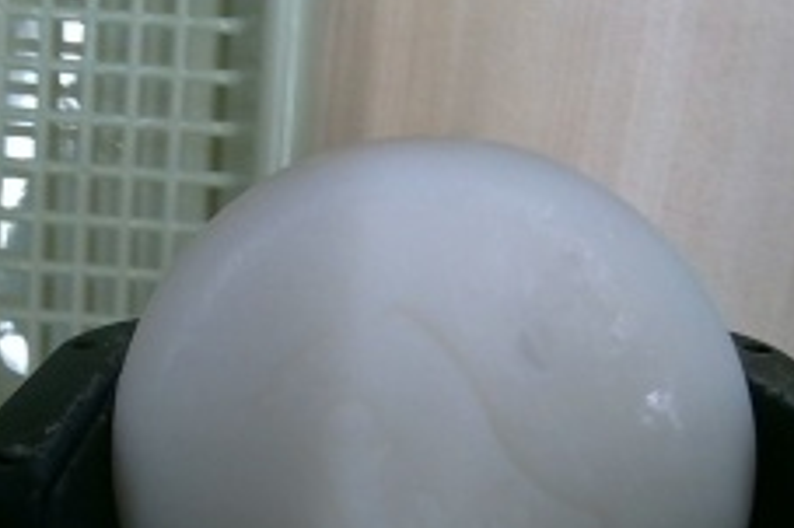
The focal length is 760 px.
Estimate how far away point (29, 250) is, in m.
0.15
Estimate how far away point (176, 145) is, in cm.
14.9
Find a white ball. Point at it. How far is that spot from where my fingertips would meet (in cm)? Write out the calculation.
Where the fingertips would meet: at (411, 365), depth: about 11.2 cm
White ball: at (438, 431), depth: about 6.7 cm
Ahead = object depth - fingertip depth = 6.7 - 11.2 = -4.5 cm
Right of the fingertips: about -0.2 cm
Down from the fingertips: about 0.3 cm
Distance = sqrt(ahead^2 + right^2 + down^2) = sqrt((-4.5)^2 + (-0.2)^2 + 0.3^2) = 4.5 cm
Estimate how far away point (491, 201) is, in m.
0.07
